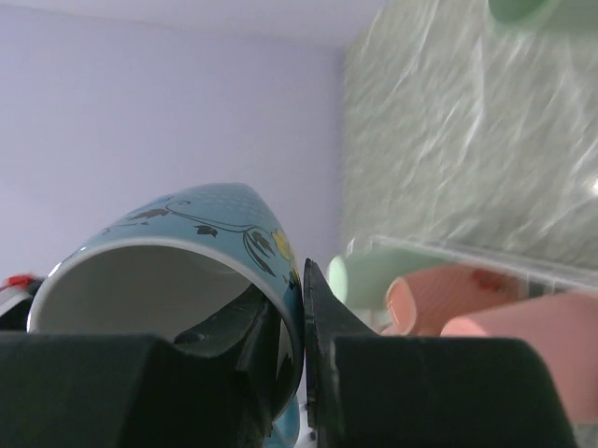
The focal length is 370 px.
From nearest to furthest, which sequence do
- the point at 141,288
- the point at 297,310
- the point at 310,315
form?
the point at 310,315
the point at 297,310
the point at 141,288

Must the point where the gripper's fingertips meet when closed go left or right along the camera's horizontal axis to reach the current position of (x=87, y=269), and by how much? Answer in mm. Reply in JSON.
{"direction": "left", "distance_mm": 67}

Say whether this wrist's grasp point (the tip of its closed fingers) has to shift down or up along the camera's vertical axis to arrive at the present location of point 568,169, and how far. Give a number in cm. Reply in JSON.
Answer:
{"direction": "up", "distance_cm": 6.8}

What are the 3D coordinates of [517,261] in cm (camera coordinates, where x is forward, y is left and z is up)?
(39.8, -23.1, -4.4)

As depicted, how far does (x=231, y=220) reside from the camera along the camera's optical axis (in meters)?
0.12

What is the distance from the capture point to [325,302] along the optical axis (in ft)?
0.32

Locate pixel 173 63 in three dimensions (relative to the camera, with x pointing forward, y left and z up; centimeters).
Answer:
(81.1, 29.5, 35.4)

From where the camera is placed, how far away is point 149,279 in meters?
0.15

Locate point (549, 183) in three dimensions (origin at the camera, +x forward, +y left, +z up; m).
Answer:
(0.361, -0.242, 0.038)

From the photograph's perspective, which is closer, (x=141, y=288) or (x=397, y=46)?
(x=141, y=288)

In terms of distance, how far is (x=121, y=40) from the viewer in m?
0.78

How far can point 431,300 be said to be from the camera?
1.058 feet

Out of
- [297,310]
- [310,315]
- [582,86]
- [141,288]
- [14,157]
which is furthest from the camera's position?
[14,157]

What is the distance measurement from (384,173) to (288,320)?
62.7 centimetres

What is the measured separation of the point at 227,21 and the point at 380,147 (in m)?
0.42

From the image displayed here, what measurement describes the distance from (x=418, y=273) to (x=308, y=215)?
1.870 ft

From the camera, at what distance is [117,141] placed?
0.79 m

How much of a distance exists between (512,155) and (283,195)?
557mm

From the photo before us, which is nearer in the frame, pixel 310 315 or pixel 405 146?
pixel 310 315

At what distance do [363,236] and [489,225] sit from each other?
36.2 centimetres

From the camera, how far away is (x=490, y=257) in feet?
1.43

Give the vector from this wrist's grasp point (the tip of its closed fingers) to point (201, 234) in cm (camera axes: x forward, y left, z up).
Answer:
(-4.4, 2.5, 1.5)

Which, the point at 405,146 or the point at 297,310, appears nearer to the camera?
the point at 297,310

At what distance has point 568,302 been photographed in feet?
0.75

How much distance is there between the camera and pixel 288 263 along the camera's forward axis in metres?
0.12

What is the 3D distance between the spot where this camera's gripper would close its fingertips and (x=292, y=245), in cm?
75.0

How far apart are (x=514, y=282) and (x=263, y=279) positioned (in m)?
0.31
